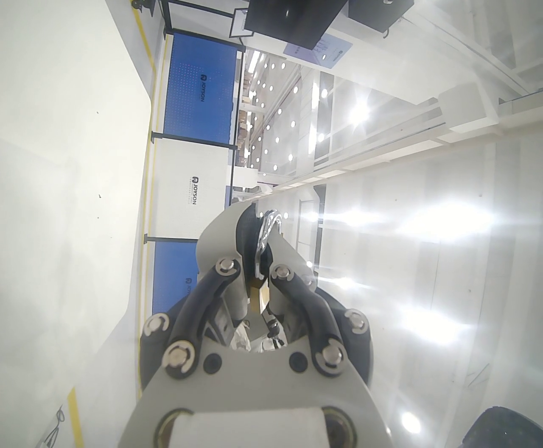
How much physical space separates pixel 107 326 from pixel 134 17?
255.5cm

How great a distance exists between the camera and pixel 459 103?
10.657ft

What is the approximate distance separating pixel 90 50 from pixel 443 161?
5895 mm

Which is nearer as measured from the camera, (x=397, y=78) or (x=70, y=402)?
(x=70, y=402)

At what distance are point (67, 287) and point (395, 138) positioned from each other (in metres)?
5.804

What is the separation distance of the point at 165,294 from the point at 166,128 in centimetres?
236.2

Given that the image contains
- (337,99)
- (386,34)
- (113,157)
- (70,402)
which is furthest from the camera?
(337,99)

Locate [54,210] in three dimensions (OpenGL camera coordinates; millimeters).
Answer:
(-257, 17, -234)

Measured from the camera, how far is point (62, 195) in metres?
0.246

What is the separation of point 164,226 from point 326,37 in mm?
3443

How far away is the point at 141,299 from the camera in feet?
9.700

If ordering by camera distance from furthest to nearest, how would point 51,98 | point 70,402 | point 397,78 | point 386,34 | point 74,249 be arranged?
point 397,78 → point 386,34 → point 70,402 → point 74,249 → point 51,98

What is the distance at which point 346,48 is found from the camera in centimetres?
276.2

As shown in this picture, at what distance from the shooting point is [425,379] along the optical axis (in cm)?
351.0

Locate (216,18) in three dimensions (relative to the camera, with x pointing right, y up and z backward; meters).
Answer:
(-0.590, 2.583, -2.376)

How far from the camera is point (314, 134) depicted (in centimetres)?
590.1

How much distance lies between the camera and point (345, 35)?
256.1 centimetres

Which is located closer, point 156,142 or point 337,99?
point 156,142

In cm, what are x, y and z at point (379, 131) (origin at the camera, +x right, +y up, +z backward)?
(277.7, 221.4, -474.6)

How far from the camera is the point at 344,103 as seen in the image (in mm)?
5141

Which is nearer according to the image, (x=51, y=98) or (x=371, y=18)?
(x=51, y=98)

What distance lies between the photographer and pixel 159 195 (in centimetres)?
279.9

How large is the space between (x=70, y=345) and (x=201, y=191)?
274.6cm
